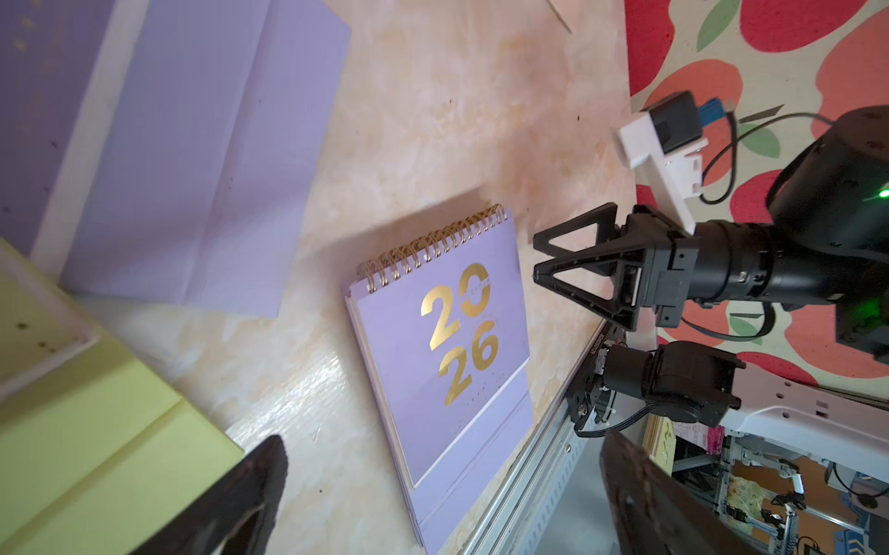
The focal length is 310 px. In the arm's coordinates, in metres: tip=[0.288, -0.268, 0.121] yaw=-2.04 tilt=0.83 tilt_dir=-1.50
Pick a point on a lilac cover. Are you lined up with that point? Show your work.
Lilac cover: pixel (192, 222)
Going straight down, the gripper lands at: (308, 356)
Offset right in the picture ≈ -0.048 m
Offset up in the picture ≈ 0.068 m
Picture right, in the arm's axes = (cos(yaw), sin(yaw)) = (cos(-2.04), sin(-2.04)) = (-0.452, -0.892)
Picture up, in the arm's axes = (-sin(yaw), cos(yaw)) = (0.892, -0.452)
Move = offset right × picture right + offset up × picture up = -0.048 × (-0.452, -0.892) + 0.068 × (0.892, -0.452) = (0.082, 0.012) m
Target = tip + move = (0.288, -0.268) + (0.082, 0.012) = (0.370, -0.256) m
Distance to move = √(0.082² + 0.012²) = 0.083 m
Lined up (within 0.02 m)? 0.083 ≥ 0.02, so no
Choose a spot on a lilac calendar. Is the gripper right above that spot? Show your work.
Lilac calendar: pixel (436, 297)
Going straight down, the gripper lands at: (308, 356)
Offset right in the picture ≈ 0.072 m
Offset up in the picture ≈ 0.026 m
Picture right, in the arm's axes = (cos(yaw), sin(yaw)) = (cos(-2.04), sin(-2.04)) = (-0.452, -0.892)
Picture up, in the arm's axes = (-sin(yaw), cos(yaw)) = (0.892, -0.452)
Move = offset right × picture right + offset up × picture up = 0.072 × (-0.452, -0.892) + 0.026 × (0.892, -0.452) = (-0.009, -0.076) m
Target = tip + move = (0.288, -0.268) + (-0.009, -0.076) = (0.279, -0.344) m
Distance to move = √((-0.009)² + (-0.076)²) = 0.077 m
Lined up (within 0.02 m)? 0.077 ≥ 0.02, so no
